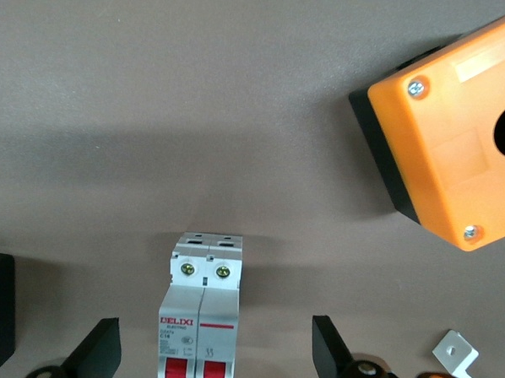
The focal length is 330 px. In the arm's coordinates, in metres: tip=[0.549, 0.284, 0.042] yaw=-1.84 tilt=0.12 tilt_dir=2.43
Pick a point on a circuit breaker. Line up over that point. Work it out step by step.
Circuit breaker: pixel (203, 330)
Spot straight below the gripper: (216, 322)
Error right in the picture ≈ -0.004 m
Error up in the picture ≈ 0.007 m (measured parallel to the ground, though from here the point appears below the landing spot)
Picture right, in the arm's axes = (cos(yaw), sin(yaw)) = (cos(-1.84), sin(-1.84)) = (-0.266, -0.964)
Picture up, in the arm's axes = (-sin(yaw), cos(yaw)) = (0.964, -0.266)
Move = error right × picture right + error up × picture up = -0.004 × (-0.266, -0.964) + 0.007 × (0.964, -0.266) = (0.008, 0.002) m
Goal = tip + move = (0.549, 0.284) + (0.008, 0.002) = (0.557, 0.286) m
Distance to move = √(0.008² + 0.002²) = 0.008 m
Lined up before moving (within 0.02 m)? 0.008 < 0.02, so yes
